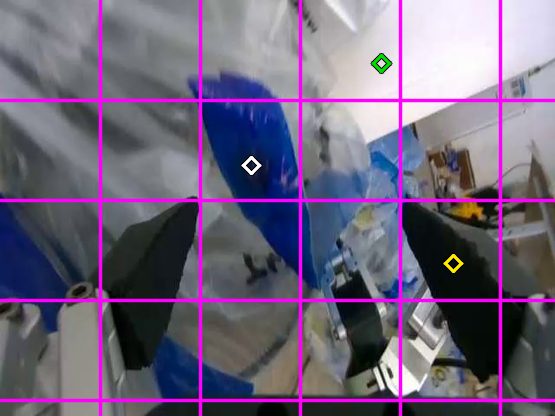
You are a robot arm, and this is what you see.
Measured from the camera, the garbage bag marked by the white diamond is 17 cm away.
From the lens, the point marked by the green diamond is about 54 cm away.
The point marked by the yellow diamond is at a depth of 10 cm.
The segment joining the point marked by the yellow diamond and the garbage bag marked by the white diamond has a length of 11 cm.
